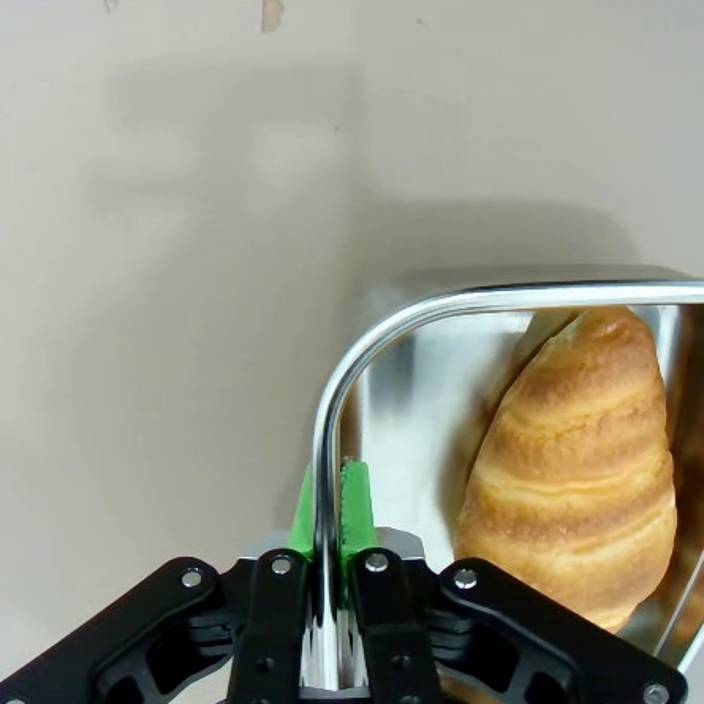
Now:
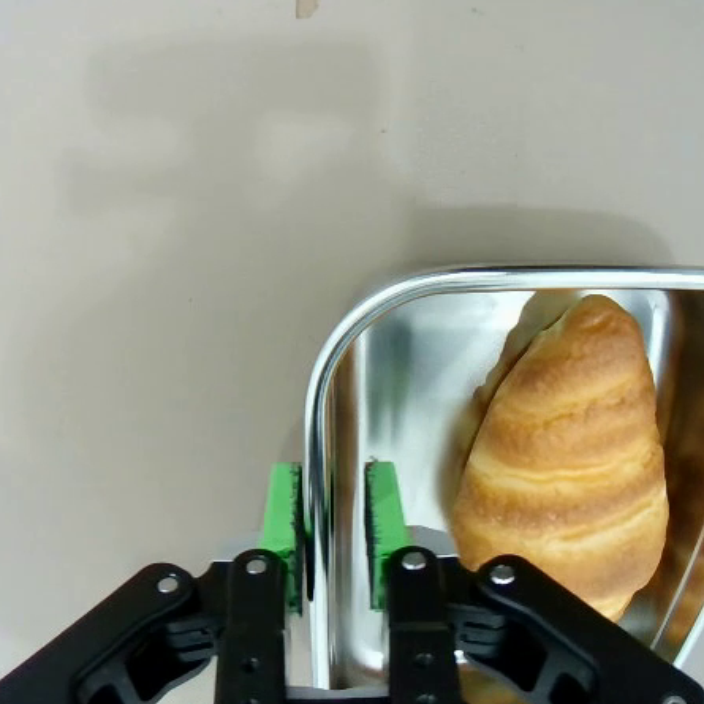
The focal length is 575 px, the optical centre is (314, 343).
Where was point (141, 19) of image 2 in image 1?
[131, 34]
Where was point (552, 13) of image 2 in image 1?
[487, 19]
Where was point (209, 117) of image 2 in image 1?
[188, 117]
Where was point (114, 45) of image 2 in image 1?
[108, 56]
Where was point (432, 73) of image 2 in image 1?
[379, 76]
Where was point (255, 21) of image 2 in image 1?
[227, 34]
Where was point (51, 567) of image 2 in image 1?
[45, 529]
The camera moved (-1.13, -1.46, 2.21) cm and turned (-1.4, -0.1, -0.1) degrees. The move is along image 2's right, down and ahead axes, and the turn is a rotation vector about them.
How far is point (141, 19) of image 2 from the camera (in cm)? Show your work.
Same point in image 1: (131, 34)
Lens distortion: too large to triangulate
Depth by eye: about 13.7 cm
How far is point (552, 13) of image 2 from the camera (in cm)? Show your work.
Same point in image 1: (487, 19)
Lens distortion: too large to triangulate
Depth by eye: about 13.2 cm
